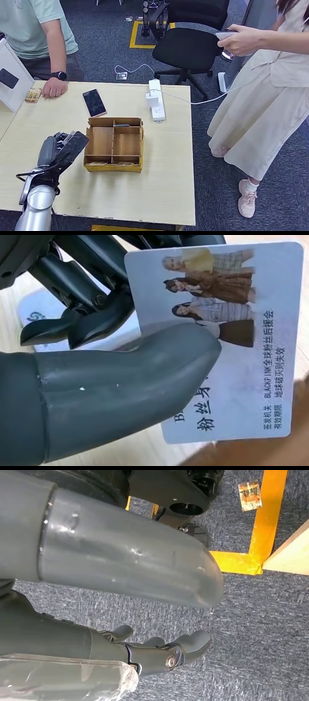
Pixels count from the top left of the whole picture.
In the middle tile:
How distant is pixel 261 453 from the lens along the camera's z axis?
7.03 inches

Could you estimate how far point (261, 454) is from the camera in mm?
178

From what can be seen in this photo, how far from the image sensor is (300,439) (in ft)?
0.575

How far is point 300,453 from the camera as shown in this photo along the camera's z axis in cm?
17.2

